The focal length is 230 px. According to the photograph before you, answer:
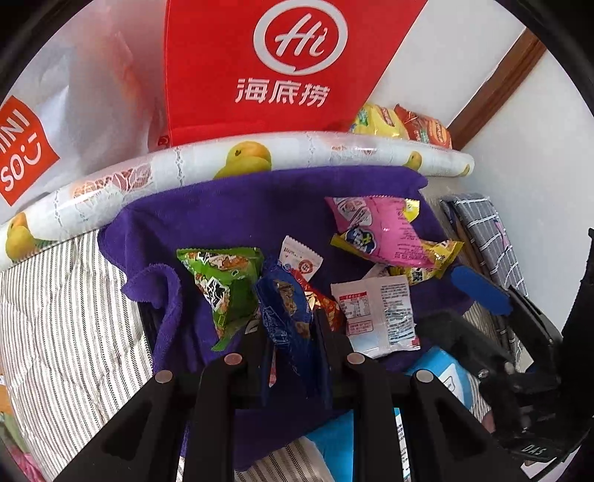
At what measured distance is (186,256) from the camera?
0.506ft

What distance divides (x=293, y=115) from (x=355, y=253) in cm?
16.0

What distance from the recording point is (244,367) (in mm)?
76

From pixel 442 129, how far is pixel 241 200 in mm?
502

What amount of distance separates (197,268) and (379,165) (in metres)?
0.239

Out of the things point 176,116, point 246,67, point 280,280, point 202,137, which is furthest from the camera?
point 202,137

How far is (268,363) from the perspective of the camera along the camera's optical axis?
0.082 m

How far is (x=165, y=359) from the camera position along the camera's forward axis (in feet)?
0.377

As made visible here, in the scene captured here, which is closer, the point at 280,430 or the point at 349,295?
the point at 280,430

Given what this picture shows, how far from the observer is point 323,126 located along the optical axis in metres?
0.238

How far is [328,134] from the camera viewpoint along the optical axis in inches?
8.35

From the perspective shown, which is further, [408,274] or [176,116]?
[408,274]

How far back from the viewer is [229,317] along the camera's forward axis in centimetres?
13.1

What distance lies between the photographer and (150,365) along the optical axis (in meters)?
0.138

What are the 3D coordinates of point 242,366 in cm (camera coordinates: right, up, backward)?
(-1.8, -4.0, -7.5)

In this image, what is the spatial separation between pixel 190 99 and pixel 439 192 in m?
0.424

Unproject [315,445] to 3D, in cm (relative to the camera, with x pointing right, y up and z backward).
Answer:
(1.3, -11.1, -10.1)

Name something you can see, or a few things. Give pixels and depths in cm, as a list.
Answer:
- green snack packet [223, 281]: 13.1 cm
- yellow packet [438, 258]: 20.1 cm
- pink packet [375, 230]: 18.2 cm
- purple towel [260, 207]: 20.8 cm
- white sachet-style packet [379, 315]: 16.6 cm
- blue snack packet [284, 311]: 10.1 cm
